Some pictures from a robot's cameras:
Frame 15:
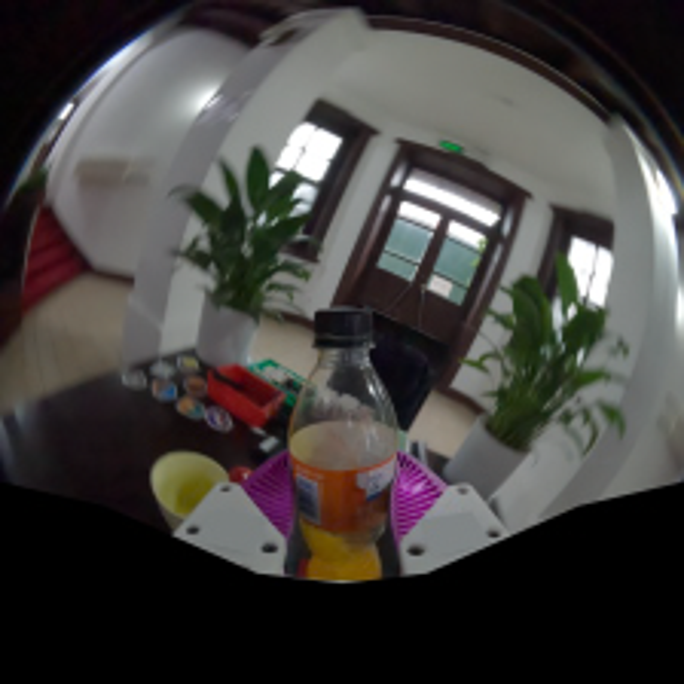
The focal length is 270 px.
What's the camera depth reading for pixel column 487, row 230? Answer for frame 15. 3.00 metres
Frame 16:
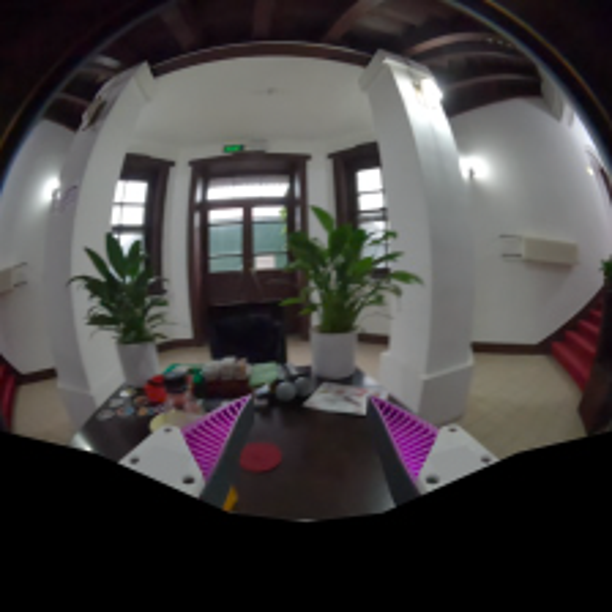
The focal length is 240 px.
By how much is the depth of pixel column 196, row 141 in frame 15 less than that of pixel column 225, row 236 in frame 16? 2.66 metres
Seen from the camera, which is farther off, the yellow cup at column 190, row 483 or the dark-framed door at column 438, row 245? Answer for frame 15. The dark-framed door
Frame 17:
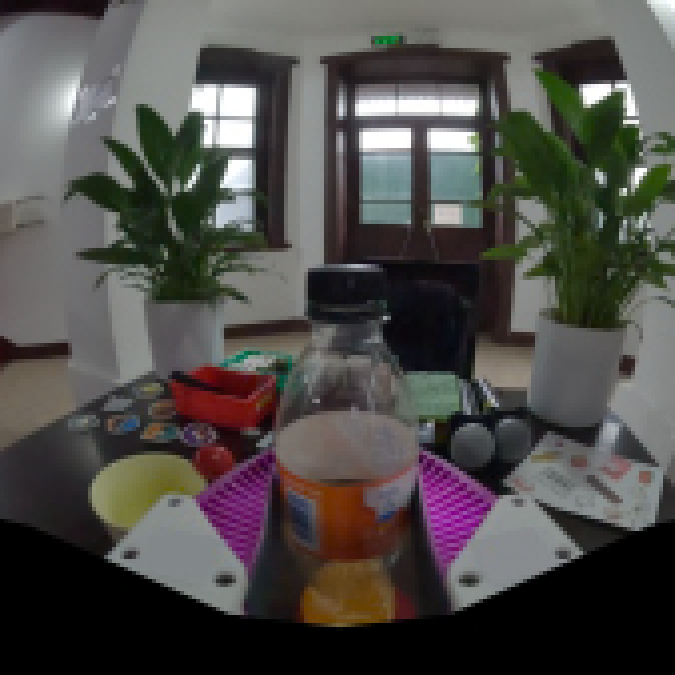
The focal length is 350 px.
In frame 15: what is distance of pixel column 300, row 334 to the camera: 3.39 metres
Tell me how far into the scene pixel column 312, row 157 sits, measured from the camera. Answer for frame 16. 3.32 metres
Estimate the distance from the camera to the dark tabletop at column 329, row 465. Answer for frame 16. 0.38 metres
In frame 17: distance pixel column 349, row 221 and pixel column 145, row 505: 3.55 metres
